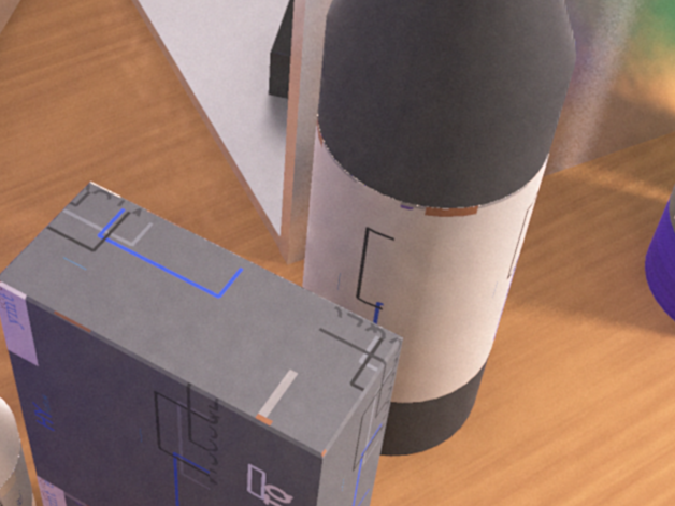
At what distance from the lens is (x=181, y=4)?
640 millimetres

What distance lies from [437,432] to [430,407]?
23 mm

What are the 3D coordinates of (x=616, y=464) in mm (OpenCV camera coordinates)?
(112, 85, 496)

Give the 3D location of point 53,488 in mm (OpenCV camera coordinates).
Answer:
(-89, 74, 392)

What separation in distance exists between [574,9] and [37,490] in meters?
0.287

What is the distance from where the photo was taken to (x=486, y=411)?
508mm

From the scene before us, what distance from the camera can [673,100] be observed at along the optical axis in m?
0.597

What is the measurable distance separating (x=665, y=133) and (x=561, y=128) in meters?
0.078

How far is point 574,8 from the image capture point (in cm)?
50.7

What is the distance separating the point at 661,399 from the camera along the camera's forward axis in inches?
20.39

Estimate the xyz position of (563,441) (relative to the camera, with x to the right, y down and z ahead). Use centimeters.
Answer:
(9.2, 7.6, 50.2)

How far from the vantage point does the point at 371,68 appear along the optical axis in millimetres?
349

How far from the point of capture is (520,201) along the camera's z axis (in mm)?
389

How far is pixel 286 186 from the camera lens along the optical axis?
1.690ft

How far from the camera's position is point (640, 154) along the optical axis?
0.608 meters
